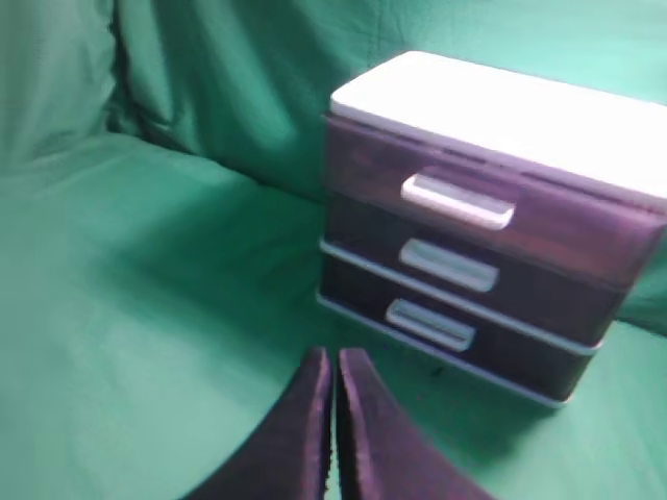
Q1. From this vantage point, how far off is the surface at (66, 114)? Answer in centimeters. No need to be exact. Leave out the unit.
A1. 90

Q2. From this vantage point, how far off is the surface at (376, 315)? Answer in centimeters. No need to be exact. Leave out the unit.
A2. 65

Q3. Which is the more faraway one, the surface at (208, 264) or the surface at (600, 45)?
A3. surface at (208, 264)

